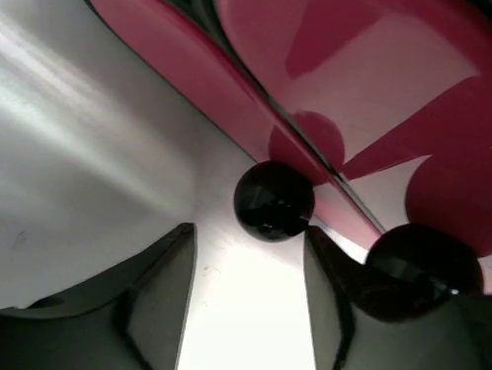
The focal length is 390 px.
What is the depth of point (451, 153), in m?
0.080
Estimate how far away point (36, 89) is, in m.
0.114
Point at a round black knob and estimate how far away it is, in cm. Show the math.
Pixel: (274, 197)
Endpoints: (237, 186), (309, 218)
Apparent span = sqrt((309 - 237)**2 + (218 - 186)**2) = 79 px
True span ~ 2.9 cm
Distance = focal length * true span / apparent span = 390 * 2.9 / 79 = 14.3 cm
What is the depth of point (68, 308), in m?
0.068
